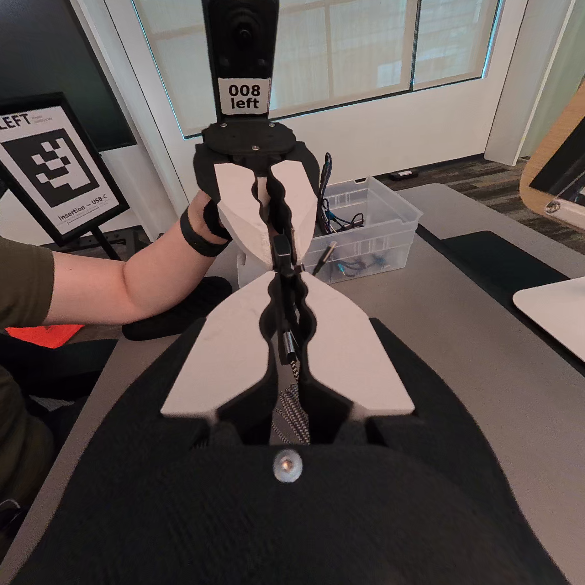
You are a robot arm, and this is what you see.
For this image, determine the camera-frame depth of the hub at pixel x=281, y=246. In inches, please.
around 5.7 inches
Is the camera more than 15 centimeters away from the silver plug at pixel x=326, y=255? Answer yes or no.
yes
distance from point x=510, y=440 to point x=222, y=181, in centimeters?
around 32.9 centimeters
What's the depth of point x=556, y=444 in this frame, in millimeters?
around 225 millimeters
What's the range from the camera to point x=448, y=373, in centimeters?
around 28.9 centimeters
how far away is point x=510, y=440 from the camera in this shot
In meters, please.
around 0.232 meters
